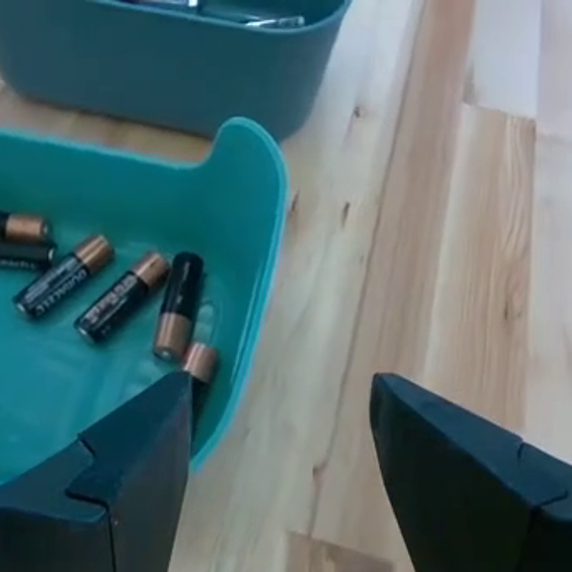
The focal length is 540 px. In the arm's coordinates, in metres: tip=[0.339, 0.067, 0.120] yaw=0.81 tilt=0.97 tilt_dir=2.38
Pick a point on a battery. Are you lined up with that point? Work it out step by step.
Battery: pixel (52, 286)
Going straight down, the gripper lands at: (265, 535)
Gap right in the picture ~ -0.090 m
Gap up in the picture ~ 0.096 m
Picture right, in the arm's axes = (cos(yaw), sin(yaw)) = (cos(0.81), sin(0.81)) = (0.689, 0.724)
Picture up, in the arm's axes = (-sin(yaw), cos(yaw)) = (-0.724, 0.689)
Move = gap right * picture right + gap up * picture up = -0.090 * (0.689, 0.724) + 0.096 * (-0.724, 0.689) = (-0.132, 0.001) m
Goal = tip + move = (0.339, 0.067) + (-0.132, 0.001) = (0.207, 0.068) m
Length of the move = sqrt((-0.132)**2 + 0.001**2) = 0.132 m
Lined up (within 0.02 m)? 0.132 >= 0.02, so no
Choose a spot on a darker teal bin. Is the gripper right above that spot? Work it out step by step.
Darker teal bin: pixel (163, 67)
Going straight down, the gripper lands at: (265, 535)
Gap right in the picture ~ -0.045 m
Gap up in the picture ~ 0.195 m
Picture right, in the arm's axes = (cos(yaw), sin(yaw)) = (cos(0.81), sin(0.81)) = (0.689, 0.724)
Picture up, in the arm's axes = (-sin(yaw), cos(yaw)) = (-0.724, 0.689)
Move = gap right * picture right + gap up * picture up = -0.045 * (0.689, 0.724) + 0.195 * (-0.724, 0.689) = (-0.172, 0.102) m
Goal = tip + move = (0.339, 0.067) + (-0.172, 0.102) = (0.167, 0.169) m
Length of the move = sqrt((-0.172)**2 + 0.102**2) = 0.200 m
Lined up (within 0.02 m)? 0.200 >= 0.02, so no
